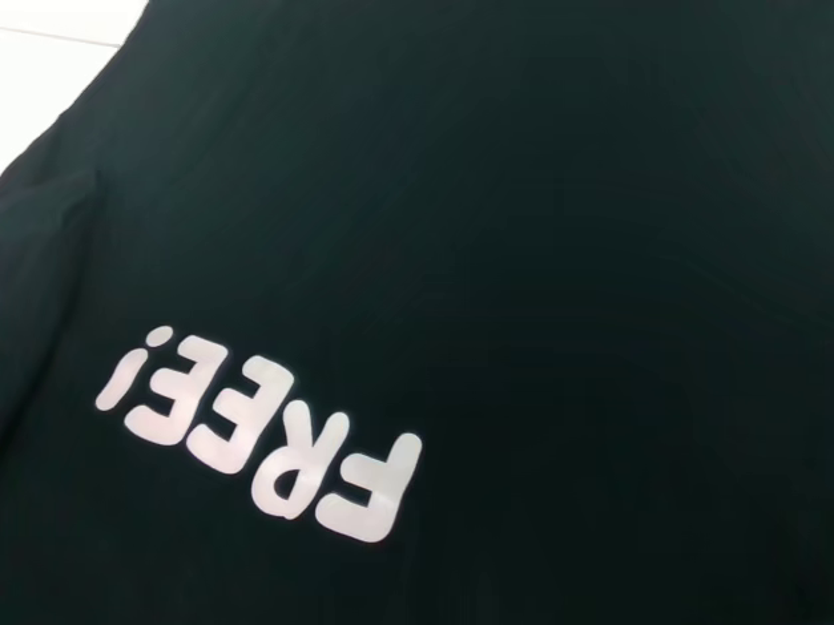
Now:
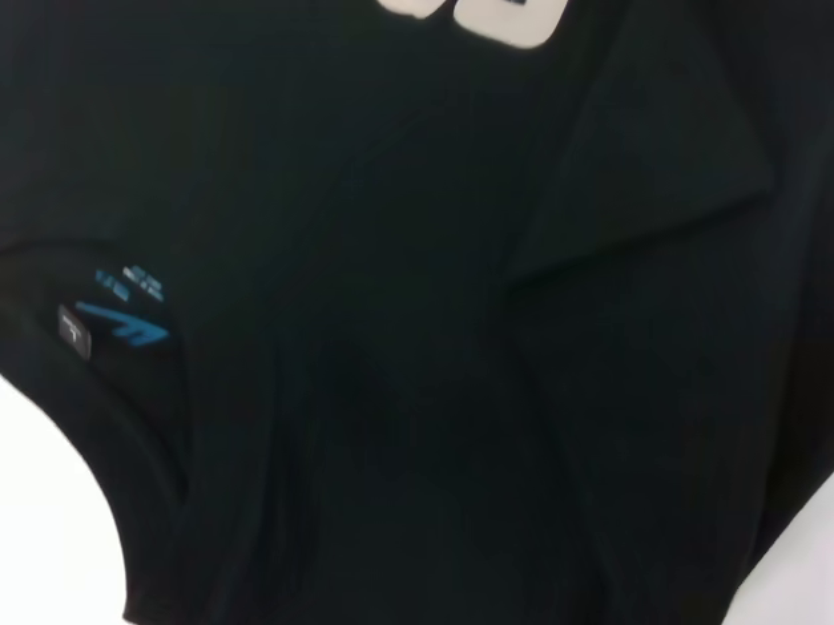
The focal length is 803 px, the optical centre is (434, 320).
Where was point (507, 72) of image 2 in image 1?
[366, 563]
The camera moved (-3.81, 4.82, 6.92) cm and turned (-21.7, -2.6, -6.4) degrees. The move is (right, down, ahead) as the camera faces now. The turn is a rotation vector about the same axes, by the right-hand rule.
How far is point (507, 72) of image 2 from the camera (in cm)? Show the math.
Match in image 1: (366, 563)
Lens distortion: small
Without the rotation = (366, 563) rotated by (21.7, 2.6, 6.4) degrees = (396, 245)
Parallax in y = 245 − 72 = 173 px
Pixels from centre = 245 − 320 = -75 px
Depth = (focal length × move down − pixels from centre × move ahead) / parallax = (803 × 4.82 − (-75) × 6.92) / 173 = (3870.46 − (-519)) / 173 = 4389.46 / 173 = 25.4 cm
